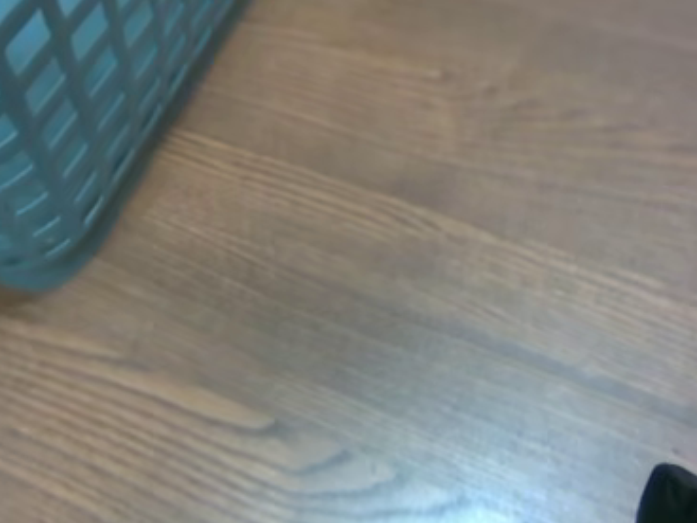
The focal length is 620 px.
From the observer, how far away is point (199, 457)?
309 mm

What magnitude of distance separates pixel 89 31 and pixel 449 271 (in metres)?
0.234

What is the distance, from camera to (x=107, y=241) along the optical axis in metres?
0.368

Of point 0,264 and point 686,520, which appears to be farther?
point 0,264

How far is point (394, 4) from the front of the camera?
0.498m

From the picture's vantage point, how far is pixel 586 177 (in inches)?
16.64

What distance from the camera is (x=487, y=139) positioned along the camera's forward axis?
0.433 m

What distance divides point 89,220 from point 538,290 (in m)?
0.261

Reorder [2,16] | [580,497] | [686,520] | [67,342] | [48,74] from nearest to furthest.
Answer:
[686,520]
[580,497]
[2,16]
[48,74]
[67,342]

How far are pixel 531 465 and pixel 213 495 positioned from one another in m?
0.163

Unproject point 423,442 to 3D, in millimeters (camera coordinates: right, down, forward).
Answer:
(38, 95, 324)

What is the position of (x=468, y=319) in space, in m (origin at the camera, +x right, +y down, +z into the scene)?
(0.068, 0.034, 0.362)

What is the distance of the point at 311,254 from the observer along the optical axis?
37.5cm

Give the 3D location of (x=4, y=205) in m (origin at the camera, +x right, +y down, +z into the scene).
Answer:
(-0.151, -0.025, 0.255)

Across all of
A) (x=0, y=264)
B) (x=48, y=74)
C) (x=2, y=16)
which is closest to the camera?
(x=2, y=16)

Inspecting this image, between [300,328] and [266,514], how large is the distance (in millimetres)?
102

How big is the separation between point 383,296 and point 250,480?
12.9cm

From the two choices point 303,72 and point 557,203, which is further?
point 303,72

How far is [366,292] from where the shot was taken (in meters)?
0.365

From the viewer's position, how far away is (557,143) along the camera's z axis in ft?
1.429

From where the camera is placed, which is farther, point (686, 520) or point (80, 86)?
point (80, 86)

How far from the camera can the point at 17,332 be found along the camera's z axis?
0.333 meters

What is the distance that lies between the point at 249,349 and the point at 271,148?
0.477 feet
